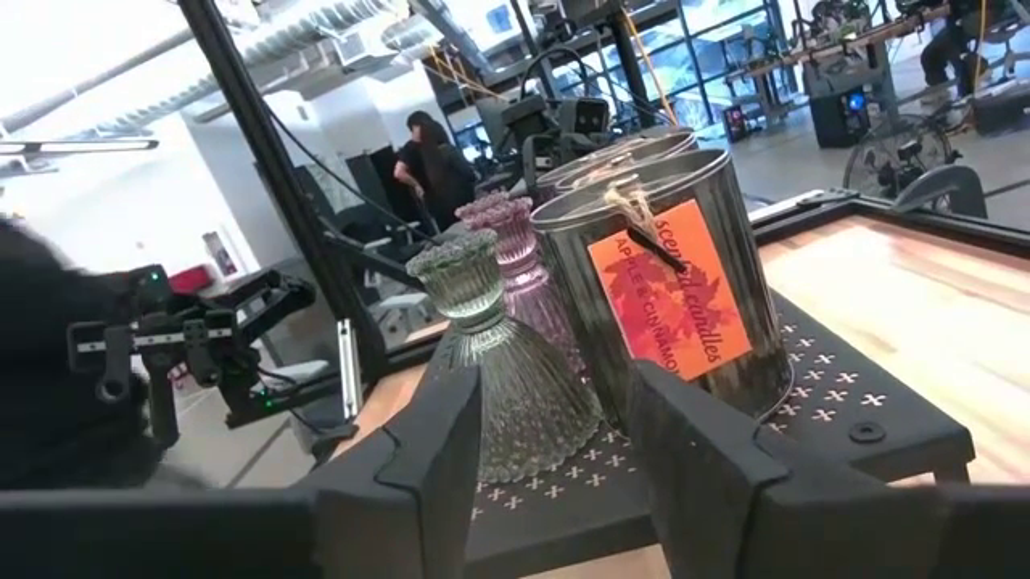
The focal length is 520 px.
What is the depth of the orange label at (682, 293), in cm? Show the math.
Real size ≈ 3.4 cm
Endpoints: (617, 319), (725, 276)
Apparent size = √((725 − 617)² + (319 − 276)²) = 116 px
Distance = focal length × real size / apparent size = 520 × 3.4 / 116 = 15.2 cm
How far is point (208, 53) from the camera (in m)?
0.674
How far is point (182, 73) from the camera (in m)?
4.197
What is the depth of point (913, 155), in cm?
239.4
